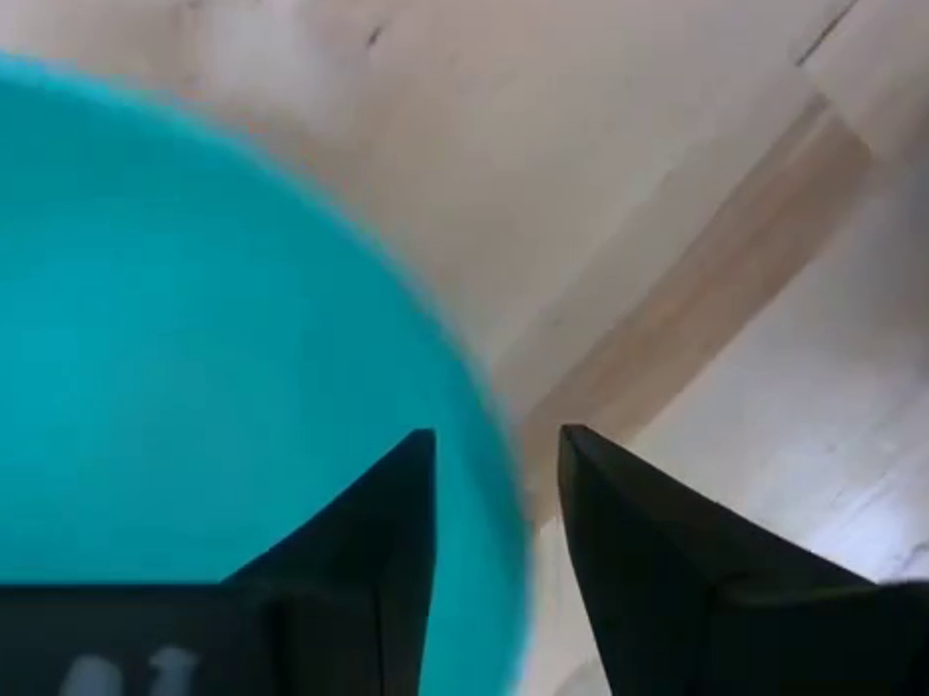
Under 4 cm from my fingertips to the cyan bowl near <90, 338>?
No
